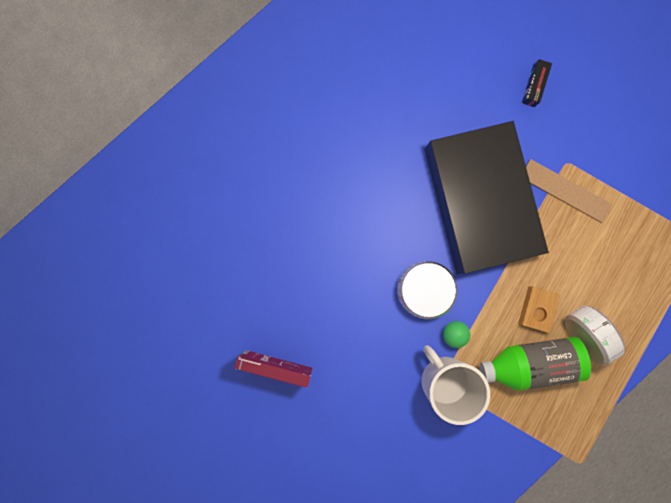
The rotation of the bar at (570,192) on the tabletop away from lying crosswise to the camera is 29 deg.
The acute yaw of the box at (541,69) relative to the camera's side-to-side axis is 72 deg.
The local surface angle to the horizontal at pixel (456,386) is 0 deg.
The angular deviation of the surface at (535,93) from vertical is 89 deg.
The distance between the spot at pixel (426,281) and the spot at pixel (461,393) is 181 millimeters.
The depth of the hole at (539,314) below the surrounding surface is 10 millimeters.
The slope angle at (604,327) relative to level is 22 deg.
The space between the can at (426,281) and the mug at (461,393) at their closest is 38 millimeters.
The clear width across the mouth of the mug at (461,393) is 73 millimeters.
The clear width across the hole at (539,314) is 21 millimeters.
